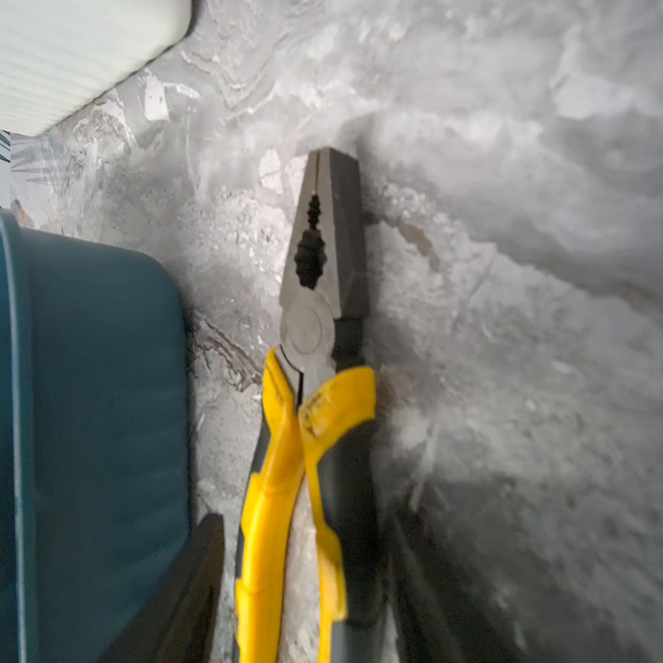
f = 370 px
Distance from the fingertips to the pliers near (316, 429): 1.0 inches.
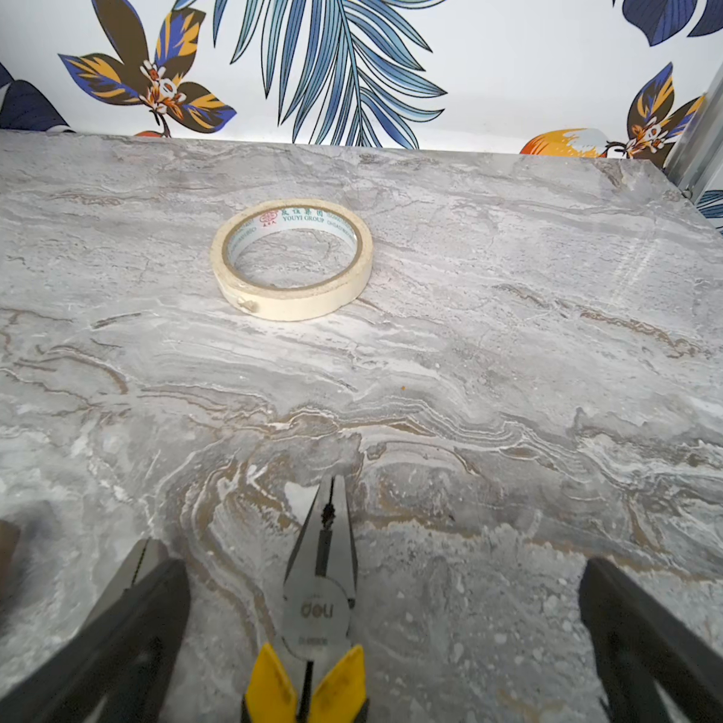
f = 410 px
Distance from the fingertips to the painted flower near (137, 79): 17.6 inches.
